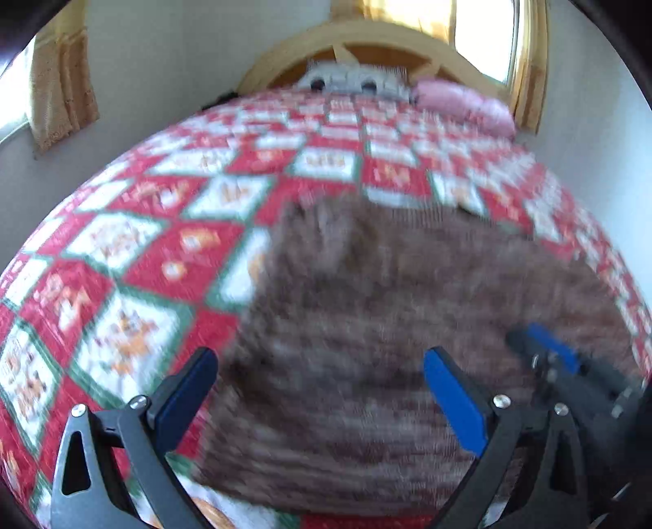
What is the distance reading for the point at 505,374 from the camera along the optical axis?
0.416 ft

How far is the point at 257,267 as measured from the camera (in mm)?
192

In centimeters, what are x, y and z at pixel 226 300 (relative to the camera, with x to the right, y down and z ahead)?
(-6.6, 1.6, 16.8)

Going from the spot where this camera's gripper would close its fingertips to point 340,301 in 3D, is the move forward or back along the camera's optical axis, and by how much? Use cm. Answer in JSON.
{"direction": "forward", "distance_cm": 2.7}

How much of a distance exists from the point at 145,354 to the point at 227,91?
6.194 feet

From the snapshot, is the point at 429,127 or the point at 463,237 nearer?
the point at 463,237

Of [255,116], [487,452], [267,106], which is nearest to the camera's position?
[487,452]

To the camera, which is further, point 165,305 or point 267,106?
point 267,106

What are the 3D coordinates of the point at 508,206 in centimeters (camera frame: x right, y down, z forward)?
(30.3, -11.5, 30.4)

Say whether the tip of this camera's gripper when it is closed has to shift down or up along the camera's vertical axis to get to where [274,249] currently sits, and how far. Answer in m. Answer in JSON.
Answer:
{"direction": "up", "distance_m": 0.055}

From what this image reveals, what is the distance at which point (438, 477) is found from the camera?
8.9 centimetres

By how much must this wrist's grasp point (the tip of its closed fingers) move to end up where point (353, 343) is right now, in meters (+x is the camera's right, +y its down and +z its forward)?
(0.020, 0.004, 0.013)

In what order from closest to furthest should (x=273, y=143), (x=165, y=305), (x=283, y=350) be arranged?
(x=283, y=350) → (x=165, y=305) → (x=273, y=143)

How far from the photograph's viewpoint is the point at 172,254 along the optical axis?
7.82 inches

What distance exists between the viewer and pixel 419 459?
97 millimetres

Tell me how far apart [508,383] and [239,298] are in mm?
200

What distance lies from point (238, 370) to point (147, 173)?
1.262ft

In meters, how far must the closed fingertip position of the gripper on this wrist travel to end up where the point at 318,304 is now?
0.029

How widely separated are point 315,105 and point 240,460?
0.913 metres

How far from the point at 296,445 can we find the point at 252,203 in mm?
228

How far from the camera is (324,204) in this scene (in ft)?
0.726

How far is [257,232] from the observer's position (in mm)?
220

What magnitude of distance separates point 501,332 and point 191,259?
0.257 meters

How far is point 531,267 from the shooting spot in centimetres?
18.0

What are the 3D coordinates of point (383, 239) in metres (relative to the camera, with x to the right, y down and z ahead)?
(0.052, -0.031, 0.197)

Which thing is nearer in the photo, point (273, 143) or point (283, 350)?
point (283, 350)

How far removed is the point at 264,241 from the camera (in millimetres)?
212
